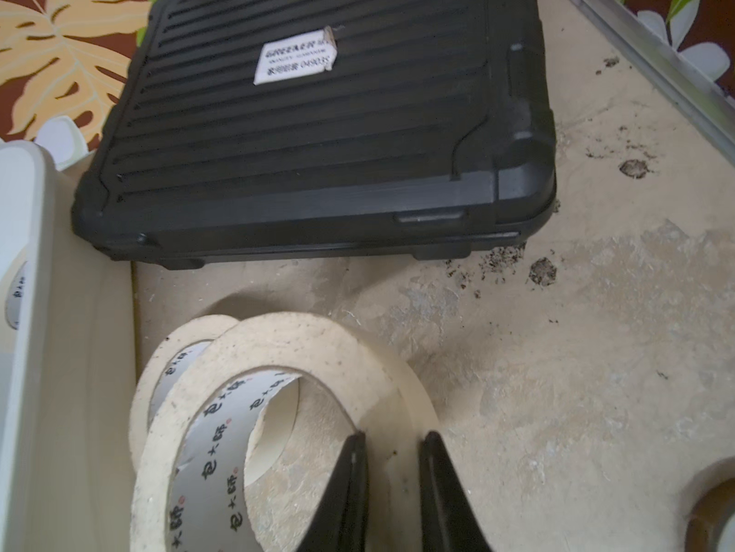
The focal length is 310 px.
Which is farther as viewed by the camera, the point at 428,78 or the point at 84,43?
the point at 84,43

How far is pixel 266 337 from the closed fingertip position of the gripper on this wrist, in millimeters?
60

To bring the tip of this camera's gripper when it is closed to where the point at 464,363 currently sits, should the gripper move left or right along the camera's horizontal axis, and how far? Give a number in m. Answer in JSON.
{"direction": "right", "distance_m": 0.058}

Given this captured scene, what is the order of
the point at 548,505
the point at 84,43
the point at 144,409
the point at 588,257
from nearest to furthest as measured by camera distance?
the point at 548,505, the point at 588,257, the point at 144,409, the point at 84,43

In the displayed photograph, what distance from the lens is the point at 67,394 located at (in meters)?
0.218

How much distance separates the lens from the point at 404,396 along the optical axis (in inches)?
3.77

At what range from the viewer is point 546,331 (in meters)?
0.194

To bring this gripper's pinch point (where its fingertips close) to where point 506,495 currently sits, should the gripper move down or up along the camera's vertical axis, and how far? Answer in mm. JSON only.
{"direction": "down", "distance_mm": 70}

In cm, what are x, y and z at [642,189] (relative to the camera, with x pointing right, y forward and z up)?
(19.1, 19.9, 5.6)

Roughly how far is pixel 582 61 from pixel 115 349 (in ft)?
1.451

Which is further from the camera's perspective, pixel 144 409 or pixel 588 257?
pixel 144 409

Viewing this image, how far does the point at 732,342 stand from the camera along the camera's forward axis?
161 mm

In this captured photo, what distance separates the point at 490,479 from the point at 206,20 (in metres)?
0.417

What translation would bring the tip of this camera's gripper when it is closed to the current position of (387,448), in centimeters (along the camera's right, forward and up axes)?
(-0.2, -0.3, 0.3)

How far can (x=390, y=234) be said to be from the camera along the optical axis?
0.646 ft

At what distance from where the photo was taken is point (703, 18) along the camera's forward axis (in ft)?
0.781

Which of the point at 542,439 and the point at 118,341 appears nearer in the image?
the point at 542,439

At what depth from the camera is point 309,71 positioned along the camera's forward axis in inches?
8.94

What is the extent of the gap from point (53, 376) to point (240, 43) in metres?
0.263

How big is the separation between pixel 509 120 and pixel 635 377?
0.517 ft

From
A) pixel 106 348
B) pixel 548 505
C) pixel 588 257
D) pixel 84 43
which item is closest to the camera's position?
pixel 548 505

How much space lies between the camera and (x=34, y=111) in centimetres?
42.1

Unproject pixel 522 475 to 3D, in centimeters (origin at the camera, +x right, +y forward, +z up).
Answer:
(9.3, 17.6, -11.0)

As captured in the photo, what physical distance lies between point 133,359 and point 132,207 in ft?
0.417

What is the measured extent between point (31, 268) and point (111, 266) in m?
0.071

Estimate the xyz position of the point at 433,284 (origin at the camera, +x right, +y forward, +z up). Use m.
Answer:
(0.051, 0.228, -0.006)

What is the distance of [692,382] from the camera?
0.162m
